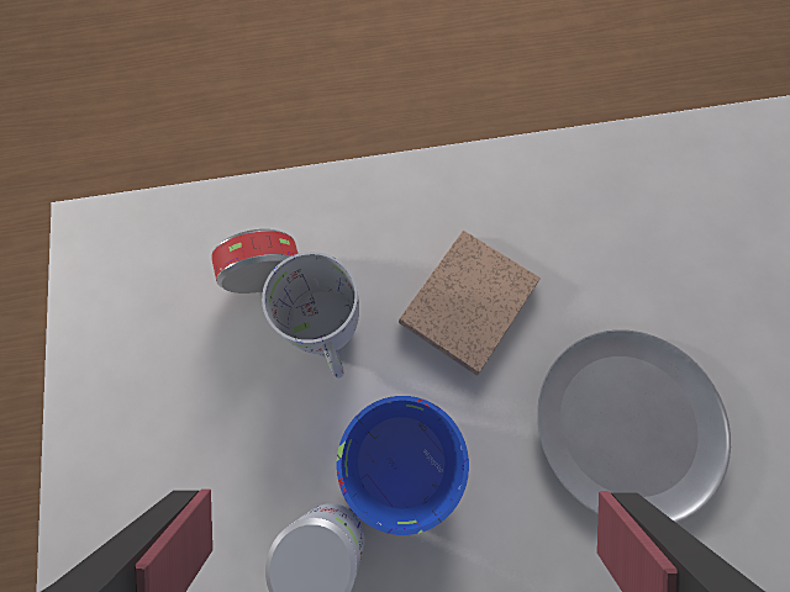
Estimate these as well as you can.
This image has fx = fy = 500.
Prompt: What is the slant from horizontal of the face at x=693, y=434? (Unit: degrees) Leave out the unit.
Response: 1

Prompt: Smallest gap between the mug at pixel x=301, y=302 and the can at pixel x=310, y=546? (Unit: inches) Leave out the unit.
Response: 4

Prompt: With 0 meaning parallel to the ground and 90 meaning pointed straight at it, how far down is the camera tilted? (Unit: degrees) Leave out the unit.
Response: 72

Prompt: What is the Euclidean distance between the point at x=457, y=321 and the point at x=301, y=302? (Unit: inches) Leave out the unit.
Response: 7

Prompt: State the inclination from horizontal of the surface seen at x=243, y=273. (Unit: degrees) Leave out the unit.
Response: 89

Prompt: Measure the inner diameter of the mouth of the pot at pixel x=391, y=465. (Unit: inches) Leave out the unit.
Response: 4

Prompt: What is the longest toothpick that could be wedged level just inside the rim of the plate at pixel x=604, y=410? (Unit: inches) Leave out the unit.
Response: 7

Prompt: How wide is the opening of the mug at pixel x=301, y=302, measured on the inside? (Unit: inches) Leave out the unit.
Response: 3

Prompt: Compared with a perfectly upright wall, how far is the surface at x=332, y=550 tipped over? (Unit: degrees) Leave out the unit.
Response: 90

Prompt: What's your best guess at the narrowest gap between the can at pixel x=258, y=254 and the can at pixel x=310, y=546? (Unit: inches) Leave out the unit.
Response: 9

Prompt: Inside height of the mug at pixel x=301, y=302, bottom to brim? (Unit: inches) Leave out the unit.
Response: 3

